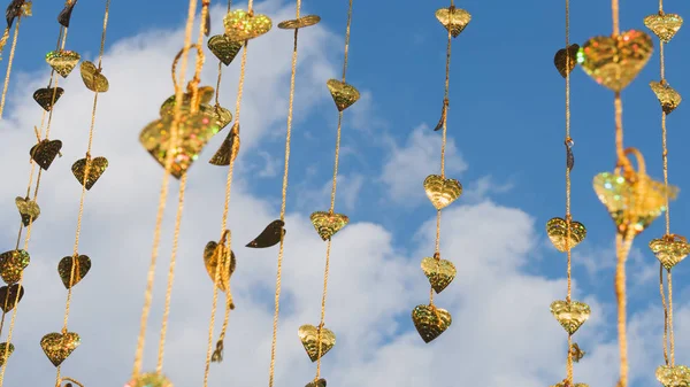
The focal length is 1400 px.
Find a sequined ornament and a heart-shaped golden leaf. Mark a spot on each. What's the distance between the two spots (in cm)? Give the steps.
Sequined ornament: at (633, 200), depth ~ 70.5 cm
Heart-shaped golden leaf: at (185, 139), depth ~ 74.4 cm
Offset in the image plane ~ 23.2 cm
Depth offset = 74.4 - 70.5 = 3.9 cm
Straight-line distance = sqrt(offset in the image plane**2 + depth offset**2) = sqrt(23.2**2 + 3.9**2) = 23.5 cm
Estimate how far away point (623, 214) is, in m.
0.71
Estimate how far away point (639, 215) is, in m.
0.71
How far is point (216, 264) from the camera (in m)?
0.89
